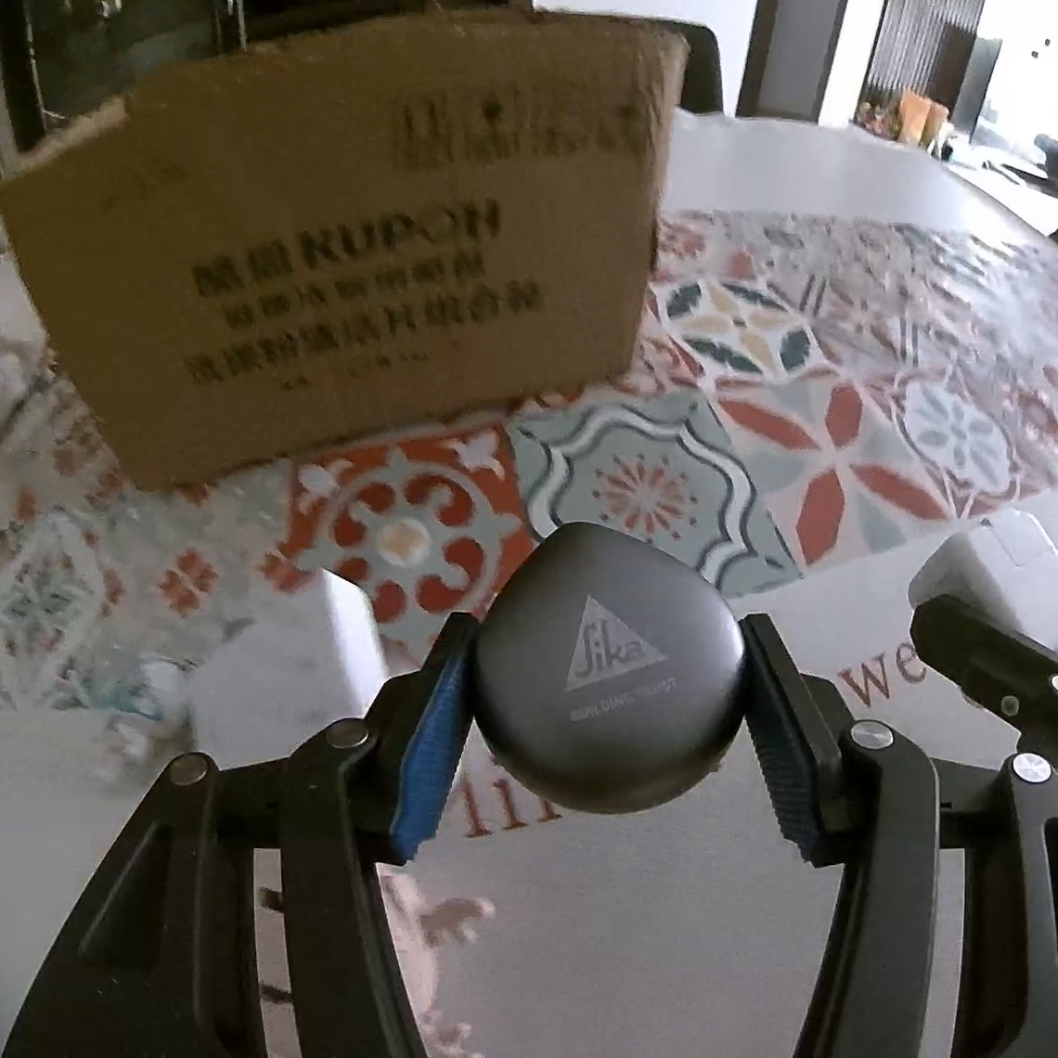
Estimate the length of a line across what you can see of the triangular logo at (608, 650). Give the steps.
Actual size ≈ 1.4 cm
Opposite edges: (579, 688), (628, 626)
Size in pixels = √((628 - 579)² + (688 - 626)²) = 79 px
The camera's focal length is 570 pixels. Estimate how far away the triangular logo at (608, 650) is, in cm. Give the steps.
Distance = focal length × actual size / size in pixels = 570 × 1.4 / 79 = 10.1 cm
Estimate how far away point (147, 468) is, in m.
0.18
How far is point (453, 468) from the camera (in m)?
0.22
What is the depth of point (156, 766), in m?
0.13
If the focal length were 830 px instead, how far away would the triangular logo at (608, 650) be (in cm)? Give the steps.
Distance = focal length × actual size / size in pixels = 830 × 1.4 / 79 = 14.7 cm
